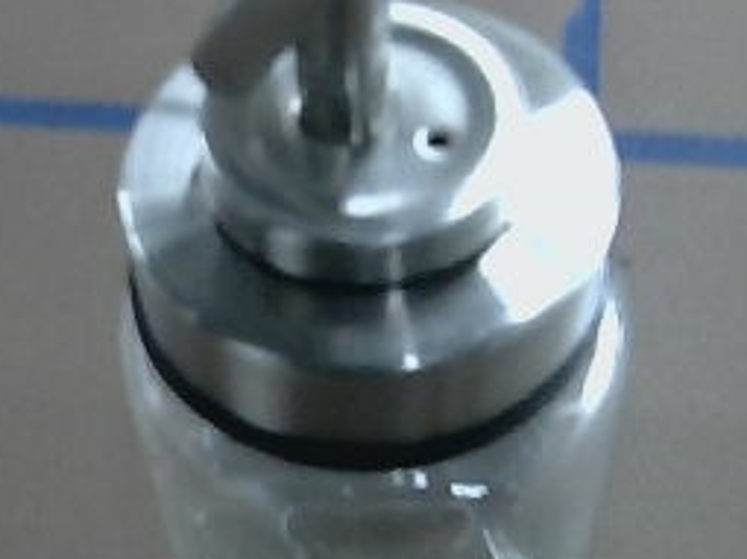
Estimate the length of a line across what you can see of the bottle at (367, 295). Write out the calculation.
True size ≈ 5.0 cm
Edges: (129, 300), (612, 291)
Size in pixels = √((612 - 129)² + (300 - 291)²) = 483 px
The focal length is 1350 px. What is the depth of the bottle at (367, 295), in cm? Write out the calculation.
Distance from the camera = focal length · true size / size in pixels = 1350 · 5.0 / 483 = 14.0 cm
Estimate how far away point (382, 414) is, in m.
0.132
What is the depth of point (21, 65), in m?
0.384
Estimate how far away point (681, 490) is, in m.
0.300
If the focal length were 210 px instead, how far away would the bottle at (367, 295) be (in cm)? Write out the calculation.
Distance from the camera = focal length · true size / size in pixels = 210 · 5.0 / 483 = 2.2 cm
